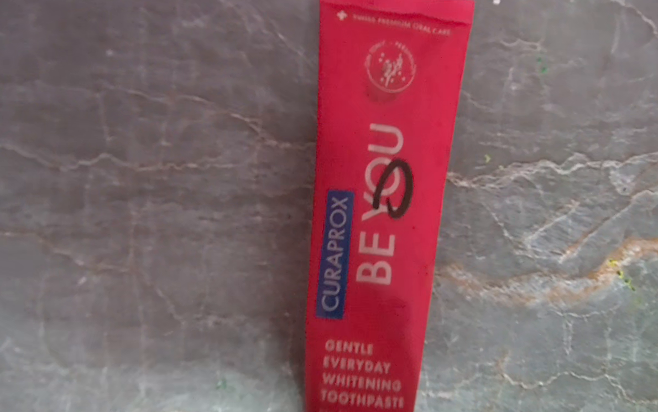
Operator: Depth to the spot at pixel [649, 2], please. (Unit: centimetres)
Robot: 12.3 cm
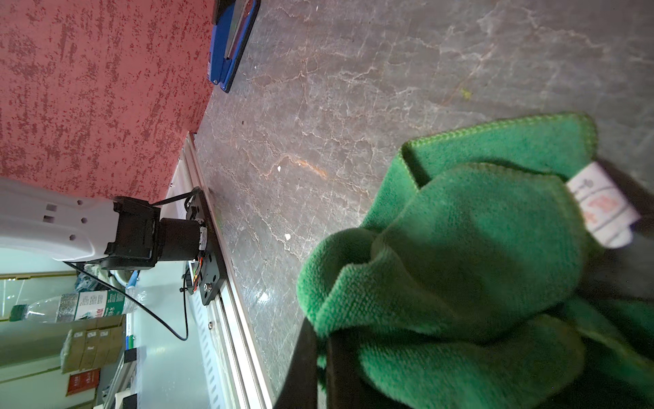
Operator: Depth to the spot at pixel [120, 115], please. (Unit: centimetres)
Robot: 49.3 cm
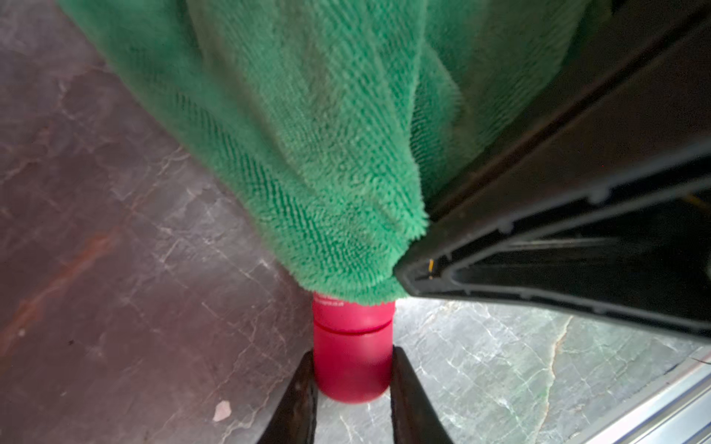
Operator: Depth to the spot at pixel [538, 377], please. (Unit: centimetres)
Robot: 12.5 cm
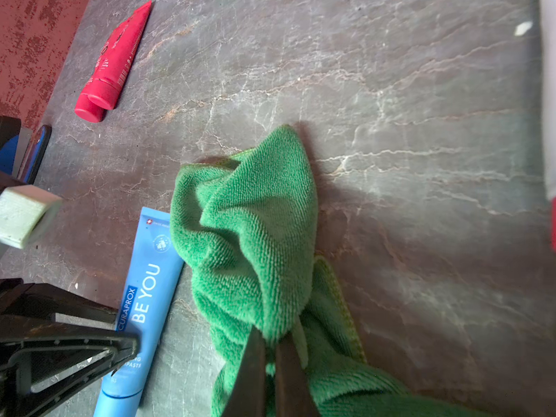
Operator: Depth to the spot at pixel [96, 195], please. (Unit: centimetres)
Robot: 28.5 cm
